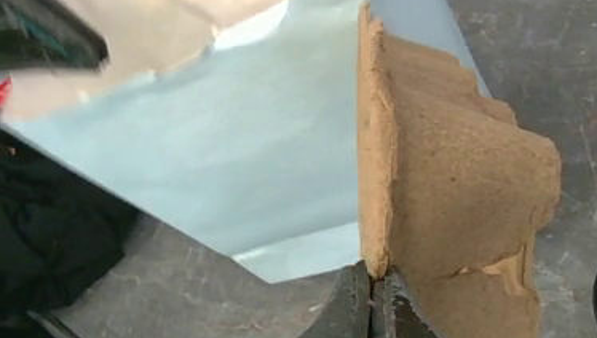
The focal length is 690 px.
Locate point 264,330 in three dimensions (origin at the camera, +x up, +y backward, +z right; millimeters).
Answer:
(-146, -623, -29)

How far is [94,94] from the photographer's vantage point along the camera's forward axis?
35.0cm

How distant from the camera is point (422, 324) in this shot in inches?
4.08

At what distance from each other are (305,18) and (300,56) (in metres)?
0.023

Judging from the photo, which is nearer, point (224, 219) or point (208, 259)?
point (224, 219)

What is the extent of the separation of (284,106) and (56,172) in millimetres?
409

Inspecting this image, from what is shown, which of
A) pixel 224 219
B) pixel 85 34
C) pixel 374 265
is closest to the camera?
pixel 374 265

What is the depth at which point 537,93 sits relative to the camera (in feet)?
1.893

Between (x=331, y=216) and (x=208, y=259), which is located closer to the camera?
(x=331, y=216)

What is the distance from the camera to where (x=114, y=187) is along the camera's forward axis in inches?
16.85

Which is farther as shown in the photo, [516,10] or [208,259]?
[208,259]

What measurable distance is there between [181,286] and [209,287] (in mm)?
33

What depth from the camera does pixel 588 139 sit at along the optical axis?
0.544 meters

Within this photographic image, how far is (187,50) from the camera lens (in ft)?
1.088

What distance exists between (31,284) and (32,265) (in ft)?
0.081

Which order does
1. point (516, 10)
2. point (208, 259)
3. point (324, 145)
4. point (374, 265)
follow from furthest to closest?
1. point (208, 259)
2. point (516, 10)
3. point (324, 145)
4. point (374, 265)

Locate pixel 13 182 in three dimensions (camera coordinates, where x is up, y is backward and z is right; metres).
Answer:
(-0.015, -0.730, -0.283)

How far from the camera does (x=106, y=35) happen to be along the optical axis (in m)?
0.337

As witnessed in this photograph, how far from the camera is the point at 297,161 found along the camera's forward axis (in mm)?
412

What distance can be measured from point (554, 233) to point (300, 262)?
20.5 centimetres

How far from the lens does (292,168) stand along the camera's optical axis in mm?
419

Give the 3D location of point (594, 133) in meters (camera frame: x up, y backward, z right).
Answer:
(0.030, -0.543, 0.243)

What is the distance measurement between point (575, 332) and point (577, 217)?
91mm
